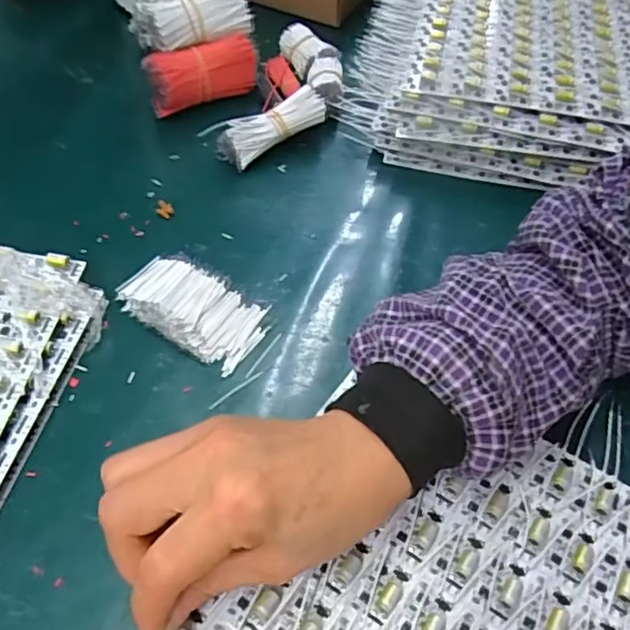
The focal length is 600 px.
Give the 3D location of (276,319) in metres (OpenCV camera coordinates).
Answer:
(-0.025, 0.003, 0.385)

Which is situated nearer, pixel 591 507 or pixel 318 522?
pixel 318 522

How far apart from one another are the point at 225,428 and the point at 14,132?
393 millimetres

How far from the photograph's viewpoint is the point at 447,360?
0.915 feet

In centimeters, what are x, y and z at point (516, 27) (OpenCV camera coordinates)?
(17.4, -24.8, 51.8)

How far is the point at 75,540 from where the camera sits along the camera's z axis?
0.289m

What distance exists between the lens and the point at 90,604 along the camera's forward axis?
0.273 metres

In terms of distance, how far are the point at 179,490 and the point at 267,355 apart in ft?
0.453

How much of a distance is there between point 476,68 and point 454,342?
0.298 metres

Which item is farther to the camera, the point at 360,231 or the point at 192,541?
the point at 360,231

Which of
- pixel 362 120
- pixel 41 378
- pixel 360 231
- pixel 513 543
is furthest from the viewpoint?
pixel 362 120

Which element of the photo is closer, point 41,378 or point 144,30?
point 41,378

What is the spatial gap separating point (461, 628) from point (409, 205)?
29.3 centimetres

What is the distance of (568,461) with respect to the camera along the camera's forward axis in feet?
1.077

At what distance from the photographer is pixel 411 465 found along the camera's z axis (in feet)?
0.884

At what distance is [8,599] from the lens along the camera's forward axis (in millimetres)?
271

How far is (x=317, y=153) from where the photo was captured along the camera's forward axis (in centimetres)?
49.3

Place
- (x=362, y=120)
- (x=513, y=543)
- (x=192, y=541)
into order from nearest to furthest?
(x=192, y=541)
(x=513, y=543)
(x=362, y=120)

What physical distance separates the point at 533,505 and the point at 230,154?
1.089 ft

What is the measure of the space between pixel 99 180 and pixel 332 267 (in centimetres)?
19.7

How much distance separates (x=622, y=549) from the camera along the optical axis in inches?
11.77

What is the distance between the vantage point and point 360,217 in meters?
0.445

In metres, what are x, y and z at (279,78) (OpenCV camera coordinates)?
(-0.032, -0.212, 0.538)
